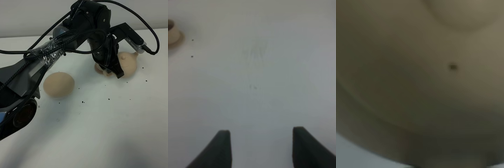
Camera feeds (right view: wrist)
Give me the depth of pixel 424,37.
Answer:
4.0 inches
Judge whether pixel 433,78 lies more than 2 inches away from the camera. Return a boolean.
Answer:
true
Check the photo: how much farther is pixel 367,161 than pixel 468,36?
Answer:
4.9 inches
From the viewpoint of this shot, is pixel 382,17 under 8 inches away? Return a boolean.
Answer:
true
